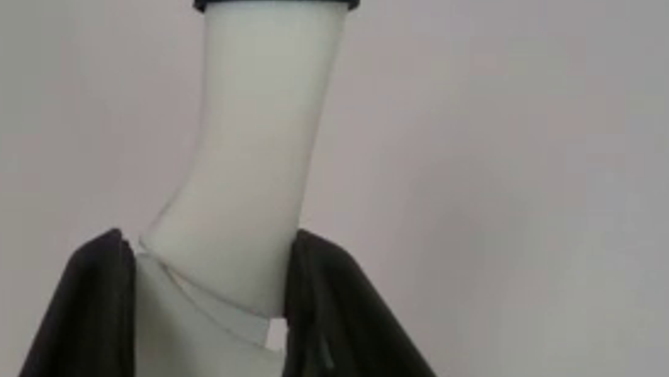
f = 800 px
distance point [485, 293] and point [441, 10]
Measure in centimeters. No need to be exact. Roughly 10cm in a straight line.
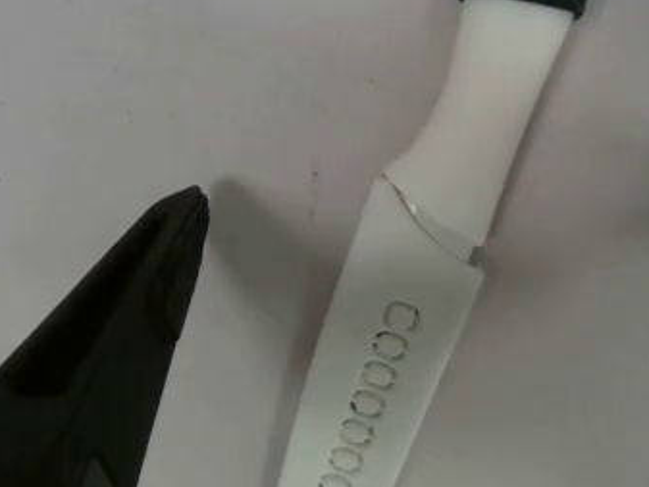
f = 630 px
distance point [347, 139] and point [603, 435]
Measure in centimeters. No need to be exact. Roughly 9cm in a straight line.
